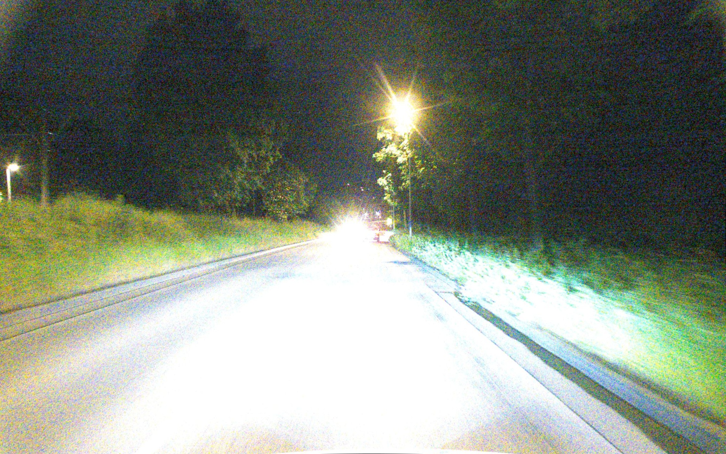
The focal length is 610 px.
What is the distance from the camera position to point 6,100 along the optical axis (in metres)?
45.2

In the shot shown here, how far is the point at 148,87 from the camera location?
33158 mm

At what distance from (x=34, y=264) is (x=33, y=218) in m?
6.01

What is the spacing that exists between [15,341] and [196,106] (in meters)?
28.3

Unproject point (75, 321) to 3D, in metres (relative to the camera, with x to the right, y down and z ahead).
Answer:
(-4.64, 1.47, 9.63)

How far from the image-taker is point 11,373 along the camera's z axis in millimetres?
6231

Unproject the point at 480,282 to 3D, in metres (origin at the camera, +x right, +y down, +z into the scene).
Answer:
(2.07, 1.04, 11.34)

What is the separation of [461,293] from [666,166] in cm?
1217

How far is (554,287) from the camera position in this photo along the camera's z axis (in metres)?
8.56

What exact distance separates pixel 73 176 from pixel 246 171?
30313mm

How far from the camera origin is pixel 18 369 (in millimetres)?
6407

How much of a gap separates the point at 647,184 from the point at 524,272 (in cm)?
1353

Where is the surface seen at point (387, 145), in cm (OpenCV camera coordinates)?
(138, -536, 4432)

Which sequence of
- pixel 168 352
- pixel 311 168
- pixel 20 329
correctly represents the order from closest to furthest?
pixel 168 352
pixel 20 329
pixel 311 168

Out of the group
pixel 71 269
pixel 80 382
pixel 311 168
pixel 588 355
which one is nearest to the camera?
pixel 80 382

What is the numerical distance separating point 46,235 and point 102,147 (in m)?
54.3

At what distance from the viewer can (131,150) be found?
219 feet

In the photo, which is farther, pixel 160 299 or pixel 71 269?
pixel 160 299

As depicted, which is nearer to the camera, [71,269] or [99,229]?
[71,269]

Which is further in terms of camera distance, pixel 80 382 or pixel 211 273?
pixel 211 273

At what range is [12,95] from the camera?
45.1m

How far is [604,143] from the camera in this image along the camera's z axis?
23.1 metres

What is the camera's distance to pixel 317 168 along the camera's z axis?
62214 millimetres
